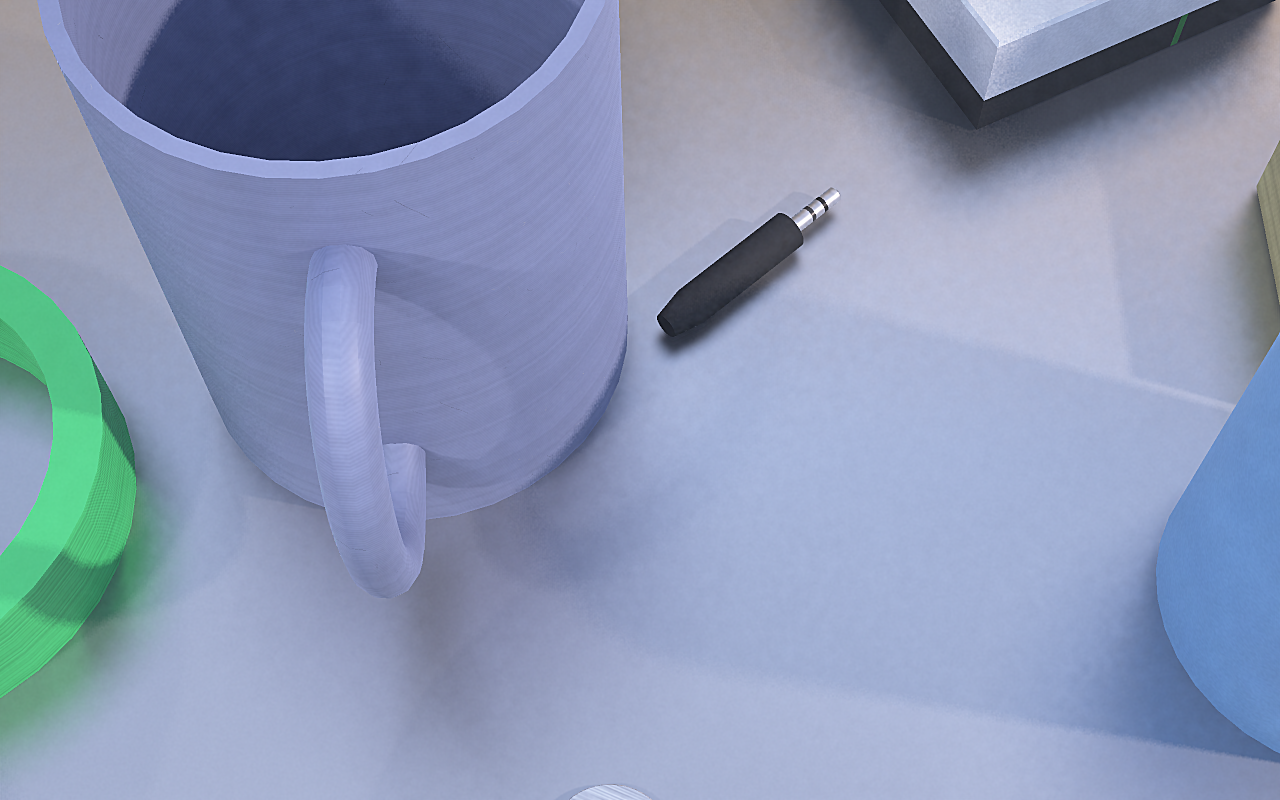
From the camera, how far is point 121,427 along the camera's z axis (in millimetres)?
343

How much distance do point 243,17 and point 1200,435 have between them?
202 millimetres

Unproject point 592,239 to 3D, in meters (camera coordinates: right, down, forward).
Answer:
(-0.008, -0.027, 0.298)

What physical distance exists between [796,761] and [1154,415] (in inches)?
4.06

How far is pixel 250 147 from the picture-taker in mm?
351

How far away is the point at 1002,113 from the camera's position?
15.18 inches

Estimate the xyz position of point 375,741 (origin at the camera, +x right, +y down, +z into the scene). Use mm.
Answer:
(-48, 62, 321)

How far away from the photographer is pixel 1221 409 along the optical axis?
353 millimetres

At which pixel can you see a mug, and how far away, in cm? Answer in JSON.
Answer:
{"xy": [409, 227], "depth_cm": 25.8}

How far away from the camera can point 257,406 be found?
314mm

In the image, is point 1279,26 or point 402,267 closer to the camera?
point 402,267

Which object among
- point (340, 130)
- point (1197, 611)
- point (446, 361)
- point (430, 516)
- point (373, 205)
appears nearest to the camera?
point (373, 205)

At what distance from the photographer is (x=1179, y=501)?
1.092 ft

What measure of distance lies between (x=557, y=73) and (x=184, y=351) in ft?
0.464

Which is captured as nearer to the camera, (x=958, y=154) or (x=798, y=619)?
(x=798, y=619)

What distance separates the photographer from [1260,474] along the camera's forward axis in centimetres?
27.7

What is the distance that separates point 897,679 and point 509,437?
85mm

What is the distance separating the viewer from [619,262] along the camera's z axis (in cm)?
32.6
